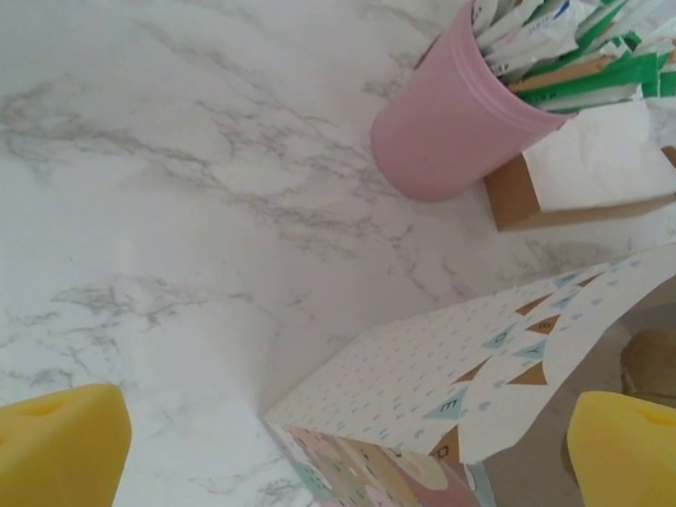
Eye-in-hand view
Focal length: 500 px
Give the depth of the surface at (285, 28) relative to the camera. Give it in cm. Digits only.
45.4

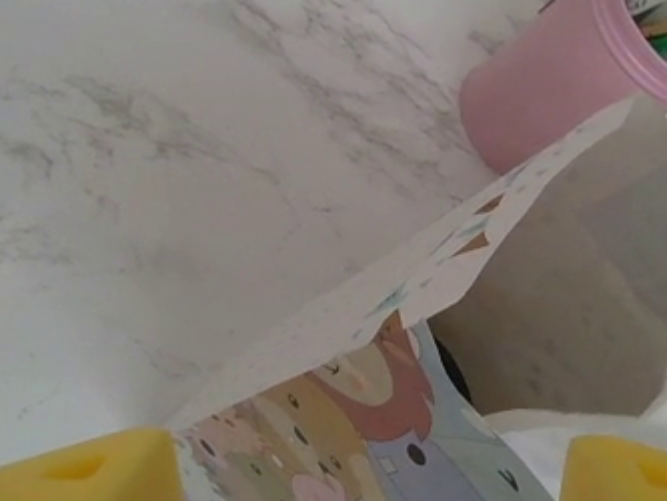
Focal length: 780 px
Give the depth of the surface at (325, 95) relative to the camera. Give it in cm. Digits only.
51.8

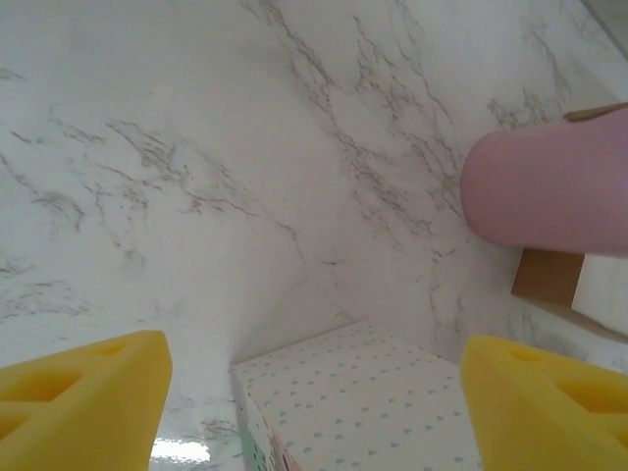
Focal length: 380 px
Give the depth of the surface at (539, 101) relative to the camera. Give it in cm. Digits only.
38.3

